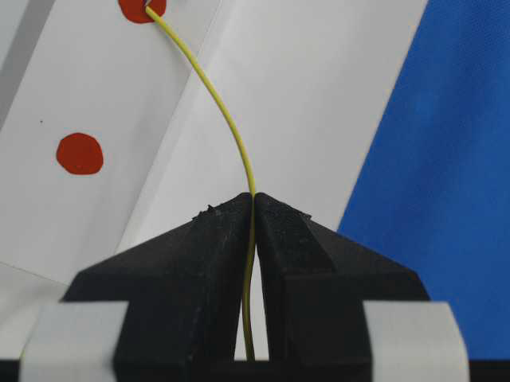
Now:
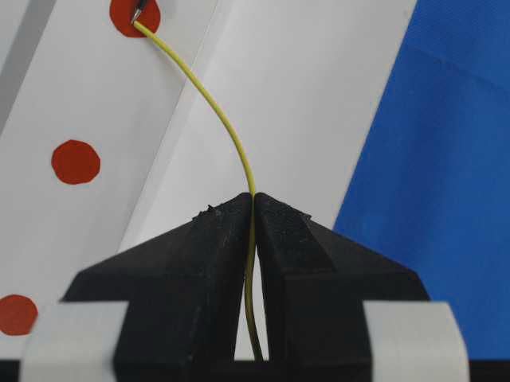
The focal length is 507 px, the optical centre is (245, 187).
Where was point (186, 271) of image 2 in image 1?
on the gripper
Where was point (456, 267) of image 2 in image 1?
[502, 150]
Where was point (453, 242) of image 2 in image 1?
[501, 125]
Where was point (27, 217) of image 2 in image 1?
[93, 55]
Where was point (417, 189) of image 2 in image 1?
[467, 70]
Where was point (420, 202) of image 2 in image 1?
[469, 83]
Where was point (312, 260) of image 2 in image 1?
on the gripper
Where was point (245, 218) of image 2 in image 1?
on the gripper
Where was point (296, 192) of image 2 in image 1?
[349, 64]
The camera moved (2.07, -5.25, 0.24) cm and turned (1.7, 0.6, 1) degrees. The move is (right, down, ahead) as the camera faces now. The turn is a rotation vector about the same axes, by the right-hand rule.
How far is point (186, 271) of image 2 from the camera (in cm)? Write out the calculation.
Same point in image 1: it moves with the camera, so can't triangulate
Estimated depth ≈ 7.8 cm
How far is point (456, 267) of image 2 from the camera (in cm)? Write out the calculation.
Same point in image 1: (502, 150)
Lens distortion: small
With the camera's turn undone = (502, 150) rotated by (-1.7, -0.6, -1) degrees = (494, 161)
Disparity in y = 161 − 267 = -106 px
Pixels from centre = 161 − 187 = -26 px
Depth = (focal length × move down − pixels from centre × move ahead) / disparity = (507 × (-5.25) − (-26) × 0.24) / (-106) = (-2661.75 − (-6.24)) / (-106) = -2655.51 / (-106) = 25.1 cm
